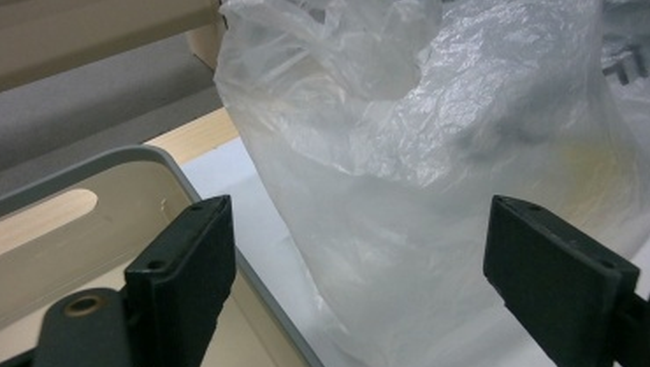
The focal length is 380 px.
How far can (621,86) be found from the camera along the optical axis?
0.28 m

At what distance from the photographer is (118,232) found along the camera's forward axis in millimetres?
292

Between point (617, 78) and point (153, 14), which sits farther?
point (153, 14)

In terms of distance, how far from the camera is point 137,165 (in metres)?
0.27

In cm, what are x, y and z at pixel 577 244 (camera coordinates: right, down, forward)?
(5.0, 1.2, 7.4)

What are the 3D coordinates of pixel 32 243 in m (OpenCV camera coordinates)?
(-0.199, 0.041, 0.259)

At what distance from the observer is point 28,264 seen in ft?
0.87

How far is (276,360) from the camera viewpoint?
0.23m

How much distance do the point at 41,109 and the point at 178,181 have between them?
210.9 cm

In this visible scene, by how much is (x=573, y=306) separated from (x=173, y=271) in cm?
7.6

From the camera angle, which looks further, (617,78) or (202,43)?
(202,43)

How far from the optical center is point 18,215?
0.26 metres

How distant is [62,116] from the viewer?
182.0 cm

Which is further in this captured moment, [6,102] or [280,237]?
[6,102]

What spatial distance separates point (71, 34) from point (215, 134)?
4.058ft

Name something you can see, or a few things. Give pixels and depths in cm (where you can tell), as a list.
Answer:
- bag (415, 158)
- bin (134, 158): 26.7 cm

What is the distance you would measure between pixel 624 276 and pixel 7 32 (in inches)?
64.73

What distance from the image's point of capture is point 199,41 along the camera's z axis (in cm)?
199.0
